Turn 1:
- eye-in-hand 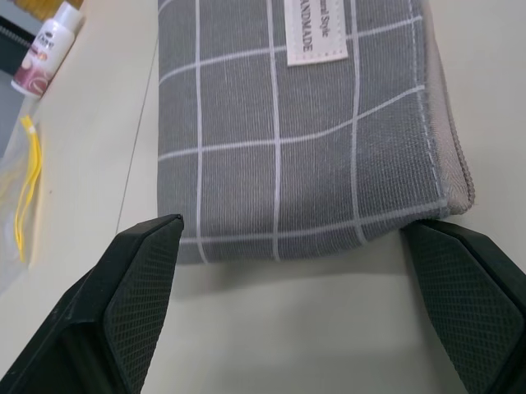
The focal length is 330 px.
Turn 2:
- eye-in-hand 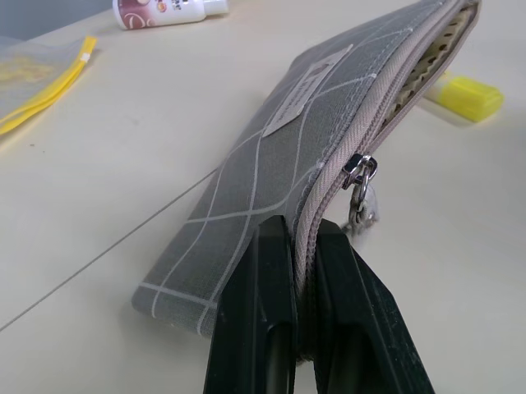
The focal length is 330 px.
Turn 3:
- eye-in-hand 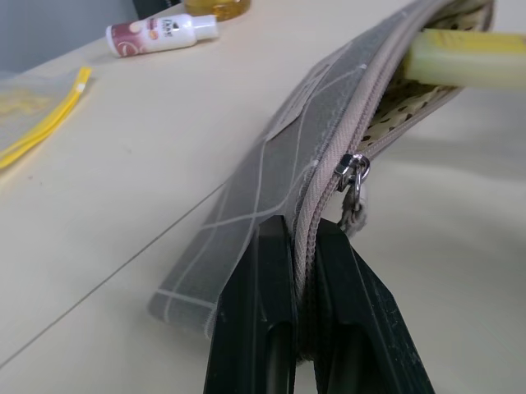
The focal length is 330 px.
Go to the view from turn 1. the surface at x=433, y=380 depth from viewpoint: 0.084 m
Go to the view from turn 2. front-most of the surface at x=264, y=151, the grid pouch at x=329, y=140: the grid pouch at x=329, y=140
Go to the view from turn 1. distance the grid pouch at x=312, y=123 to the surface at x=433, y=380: 0.083 m
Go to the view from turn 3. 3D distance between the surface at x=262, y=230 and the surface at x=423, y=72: 0.090 m
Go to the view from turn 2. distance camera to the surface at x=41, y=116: 0.297 m
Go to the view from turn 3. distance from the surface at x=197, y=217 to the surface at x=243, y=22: 0.387 m
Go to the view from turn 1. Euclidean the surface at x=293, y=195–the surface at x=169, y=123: 0.069 m
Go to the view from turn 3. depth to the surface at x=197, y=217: 0.210 m
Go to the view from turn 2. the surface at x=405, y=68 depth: 0.102 m
